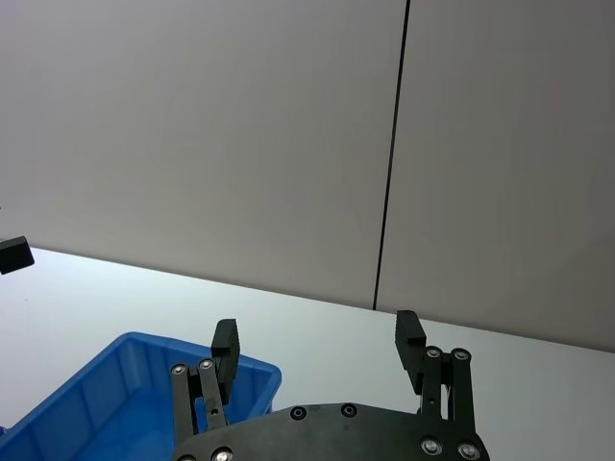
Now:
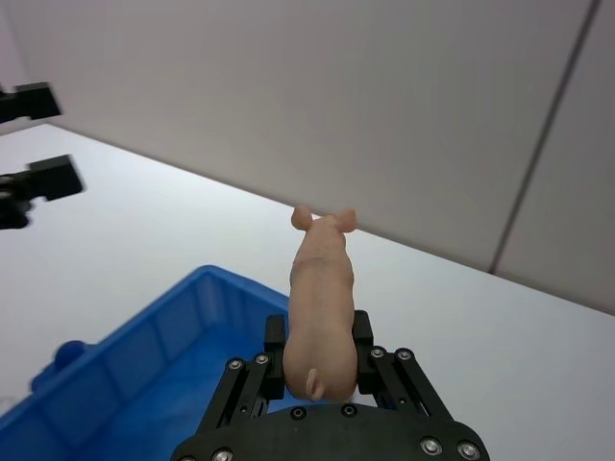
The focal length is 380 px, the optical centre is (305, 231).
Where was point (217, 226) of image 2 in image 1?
[129, 304]
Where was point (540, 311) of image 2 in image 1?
hidden
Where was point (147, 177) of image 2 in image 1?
[49, 268]
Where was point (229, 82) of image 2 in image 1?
[133, 175]
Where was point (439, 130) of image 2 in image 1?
[313, 201]
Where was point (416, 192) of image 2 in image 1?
[304, 252]
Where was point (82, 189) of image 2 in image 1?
[32, 262]
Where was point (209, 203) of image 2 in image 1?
[119, 285]
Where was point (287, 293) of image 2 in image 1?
hidden
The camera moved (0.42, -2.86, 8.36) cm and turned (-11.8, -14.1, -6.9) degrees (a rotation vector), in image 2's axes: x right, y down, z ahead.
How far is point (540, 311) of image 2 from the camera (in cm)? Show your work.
Match in image 1: hidden, so can't triangulate
Depth by eye ≈ 40.6 cm
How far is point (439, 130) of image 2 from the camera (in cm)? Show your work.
Match in image 1: (313, 201)
Lens distortion: small
Without the rotation = (313, 201) rotated by (11.8, 14.1, 6.9) degrees = (420, 124)
Parallax in x = 420 - 439 = -19 px
Pixels from centre = 420 - 305 = 115 px
Depth = (focal length * move right - pixels from centre * move ahead) / parallax = (380 * 0.42 - 115 * 8.36) / (-19) = (159.6 - 961.4) / (-19) = -801.8 / (-19) = 42.2 cm
